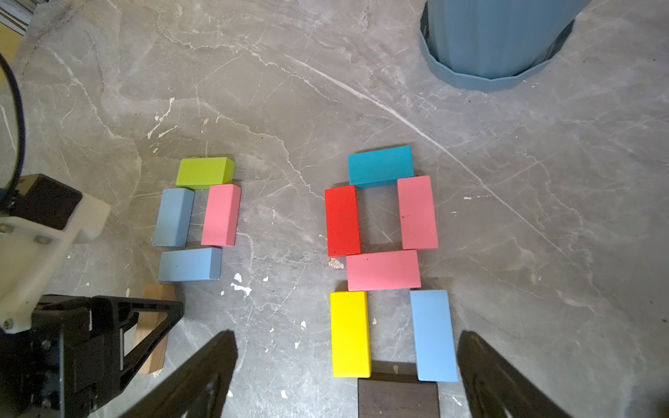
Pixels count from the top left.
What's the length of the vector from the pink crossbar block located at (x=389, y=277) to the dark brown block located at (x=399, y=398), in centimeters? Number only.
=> 8.1
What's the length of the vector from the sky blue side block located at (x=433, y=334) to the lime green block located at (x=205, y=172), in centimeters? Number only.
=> 26.5
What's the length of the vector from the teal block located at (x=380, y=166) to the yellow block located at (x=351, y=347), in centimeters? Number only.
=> 14.6
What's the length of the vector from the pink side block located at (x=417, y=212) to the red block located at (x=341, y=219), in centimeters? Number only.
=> 6.6
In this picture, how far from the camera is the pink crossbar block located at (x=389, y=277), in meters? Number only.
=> 0.195
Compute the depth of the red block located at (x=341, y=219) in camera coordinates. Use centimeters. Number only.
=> 21.3
